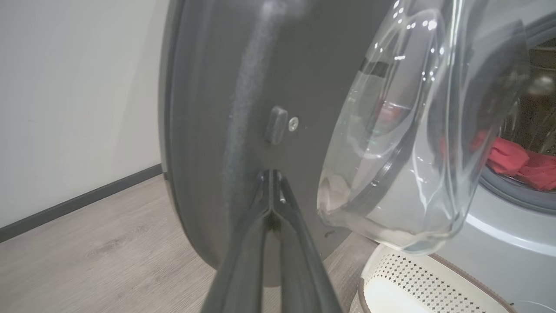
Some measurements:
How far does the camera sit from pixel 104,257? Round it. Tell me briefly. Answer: The z-distance from the camera to pixel 104,257 is 58 centimetres.
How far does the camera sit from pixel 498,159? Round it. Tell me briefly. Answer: The z-distance from the camera to pixel 498,159 is 45 centimetres.
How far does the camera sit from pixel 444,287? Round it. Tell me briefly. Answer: The z-distance from the camera to pixel 444,287 is 50 centimetres.
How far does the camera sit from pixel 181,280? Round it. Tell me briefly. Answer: The z-distance from the camera to pixel 181,280 is 56 centimetres.
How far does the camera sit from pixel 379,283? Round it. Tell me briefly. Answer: The z-distance from the camera to pixel 379,283 is 58 centimetres.
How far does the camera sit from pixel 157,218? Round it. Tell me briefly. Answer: The z-distance from the camera to pixel 157,218 is 70 centimetres.
